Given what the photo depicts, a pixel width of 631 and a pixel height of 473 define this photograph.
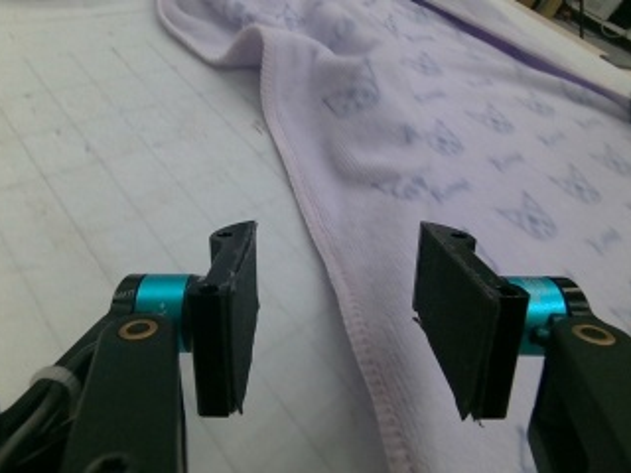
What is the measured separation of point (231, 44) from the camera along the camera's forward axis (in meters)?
0.217

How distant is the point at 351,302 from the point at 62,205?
10.3cm

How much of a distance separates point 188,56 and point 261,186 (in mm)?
97

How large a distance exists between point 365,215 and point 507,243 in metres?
0.067

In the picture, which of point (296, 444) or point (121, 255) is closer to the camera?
point (296, 444)

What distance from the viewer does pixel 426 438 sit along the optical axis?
0.397 feet

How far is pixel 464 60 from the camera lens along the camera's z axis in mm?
312

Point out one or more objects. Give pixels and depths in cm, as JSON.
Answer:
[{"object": "lilac printed towel", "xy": [470, 148], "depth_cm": 23.3}]

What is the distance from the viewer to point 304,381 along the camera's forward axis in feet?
0.415

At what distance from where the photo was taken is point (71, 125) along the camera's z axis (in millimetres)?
165

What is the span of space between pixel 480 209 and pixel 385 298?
0.084 m

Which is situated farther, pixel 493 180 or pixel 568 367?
pixel 493 180

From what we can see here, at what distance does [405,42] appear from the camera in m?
0.304

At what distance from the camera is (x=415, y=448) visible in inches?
4.68

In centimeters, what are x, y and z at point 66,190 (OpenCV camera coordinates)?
(-8.7, -1.6, 14.5)

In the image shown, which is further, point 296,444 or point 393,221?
point 393,221

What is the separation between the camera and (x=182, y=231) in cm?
14.8

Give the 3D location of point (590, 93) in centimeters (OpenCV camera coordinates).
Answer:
(20.9, -10.9, 33.3)
